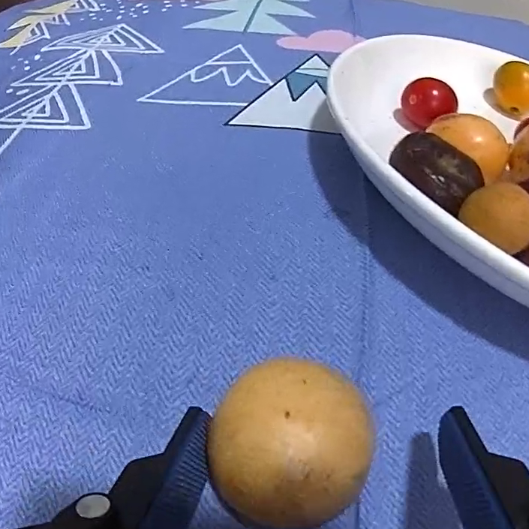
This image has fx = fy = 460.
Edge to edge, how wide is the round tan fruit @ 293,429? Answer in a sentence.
Side to side, the width of the round tan fruit @ 293,429 is about 4.0 cm.

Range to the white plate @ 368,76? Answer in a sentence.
The range from the camera to the white plate @ 368,76 is 23.3 cm.

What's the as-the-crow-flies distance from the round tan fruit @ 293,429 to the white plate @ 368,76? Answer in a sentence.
Taking depth into account, the round tan fruit @ 293,429 and the white plate @ 368,76 are 20.4 cm apart.

